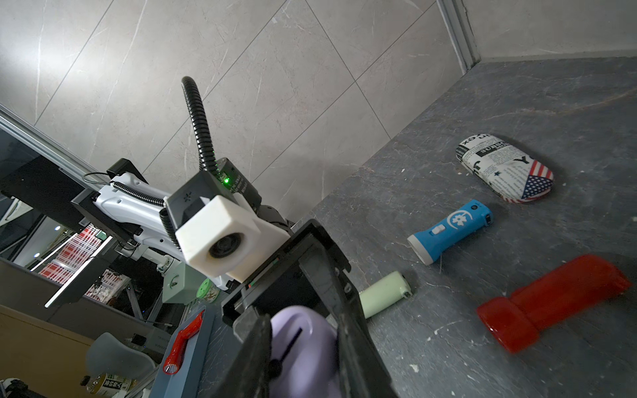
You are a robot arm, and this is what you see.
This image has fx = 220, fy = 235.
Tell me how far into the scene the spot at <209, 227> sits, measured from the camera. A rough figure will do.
11 cm.

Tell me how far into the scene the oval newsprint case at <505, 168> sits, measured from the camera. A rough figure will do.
32 cm.

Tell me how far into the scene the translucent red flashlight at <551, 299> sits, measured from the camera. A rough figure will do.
22 cm.

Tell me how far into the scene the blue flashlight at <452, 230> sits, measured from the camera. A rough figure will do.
33 cm.

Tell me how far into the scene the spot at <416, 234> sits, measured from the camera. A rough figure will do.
35 cm.

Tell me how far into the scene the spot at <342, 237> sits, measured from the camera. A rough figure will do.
54 cm.

